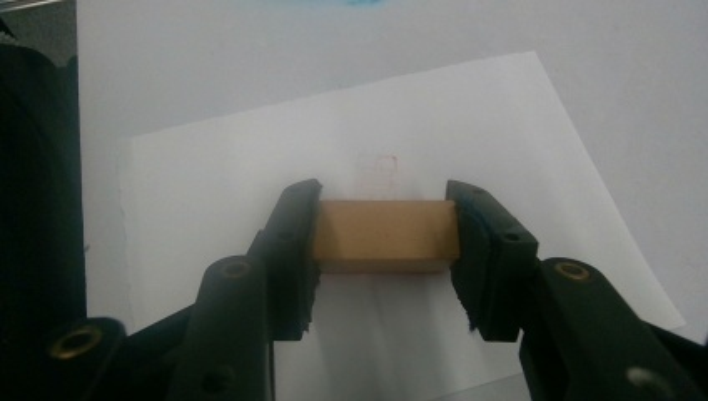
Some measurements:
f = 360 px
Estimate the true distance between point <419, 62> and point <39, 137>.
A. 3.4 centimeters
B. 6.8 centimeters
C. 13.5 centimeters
C
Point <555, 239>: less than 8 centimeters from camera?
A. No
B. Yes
A
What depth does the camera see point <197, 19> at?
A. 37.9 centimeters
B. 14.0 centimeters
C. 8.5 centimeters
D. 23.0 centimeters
B
